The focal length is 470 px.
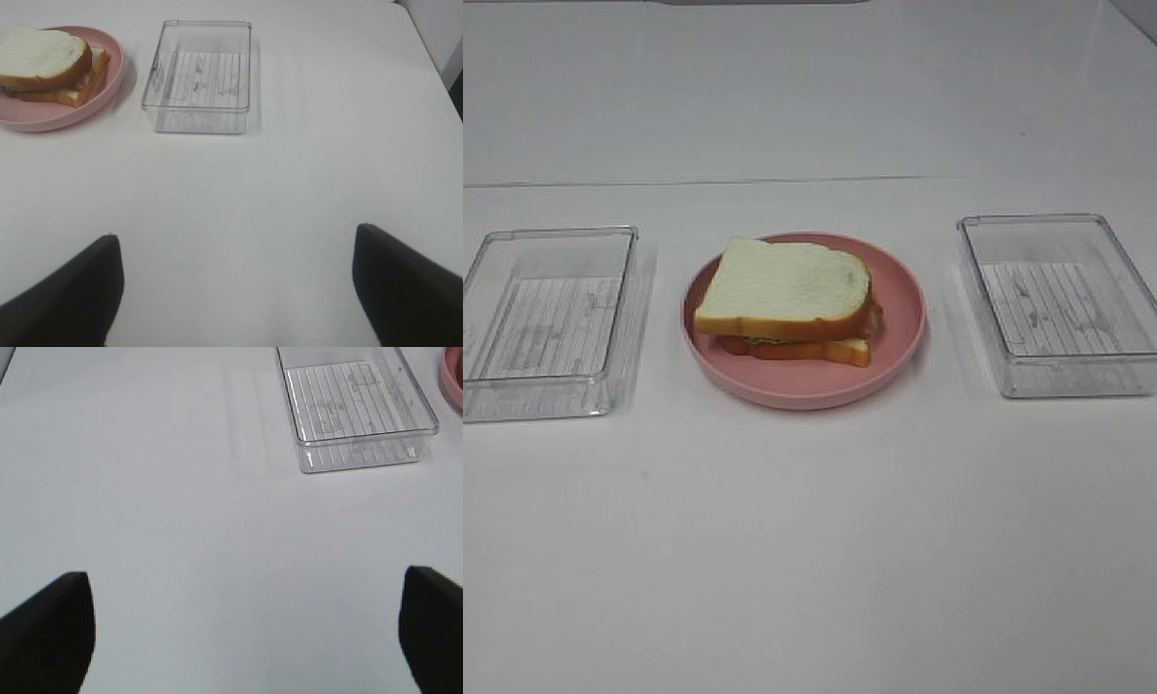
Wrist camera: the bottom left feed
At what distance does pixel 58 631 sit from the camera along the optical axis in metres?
0.103

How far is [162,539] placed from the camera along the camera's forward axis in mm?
435

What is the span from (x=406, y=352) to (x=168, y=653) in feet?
1.491

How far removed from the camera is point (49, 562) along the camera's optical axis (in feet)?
1.408

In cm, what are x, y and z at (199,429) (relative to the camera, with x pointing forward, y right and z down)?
(51.6, -3.6, -10.0)

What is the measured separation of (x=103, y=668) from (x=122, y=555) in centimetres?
9.7

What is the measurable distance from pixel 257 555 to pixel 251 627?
0.066 m

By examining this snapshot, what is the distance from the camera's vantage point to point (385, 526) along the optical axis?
16.74 inches

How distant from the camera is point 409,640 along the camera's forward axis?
117 millimetres

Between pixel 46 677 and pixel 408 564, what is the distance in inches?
13.99

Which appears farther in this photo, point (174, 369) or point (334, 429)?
point (174, 369)

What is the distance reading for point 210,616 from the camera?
1.271 feet

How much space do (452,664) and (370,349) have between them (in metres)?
0.528

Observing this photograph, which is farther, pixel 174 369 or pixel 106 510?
pixel 174 369

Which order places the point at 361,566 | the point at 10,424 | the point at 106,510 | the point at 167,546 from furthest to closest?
the point at 10,424, the point at 106,510, the point at 167,546, the point at 361,566

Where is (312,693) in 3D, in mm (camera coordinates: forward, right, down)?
(348, 58, 122)

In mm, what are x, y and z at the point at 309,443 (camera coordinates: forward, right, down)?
(429, 72, -71)

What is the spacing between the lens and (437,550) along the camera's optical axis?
40.7 centimetres

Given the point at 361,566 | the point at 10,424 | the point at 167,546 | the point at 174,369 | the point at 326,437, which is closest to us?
the point at 361,566

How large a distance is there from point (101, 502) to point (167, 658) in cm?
17.2

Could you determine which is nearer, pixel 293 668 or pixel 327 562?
pixel 293 668

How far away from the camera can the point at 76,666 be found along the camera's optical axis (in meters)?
0.113

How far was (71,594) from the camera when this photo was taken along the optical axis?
0.355 feet
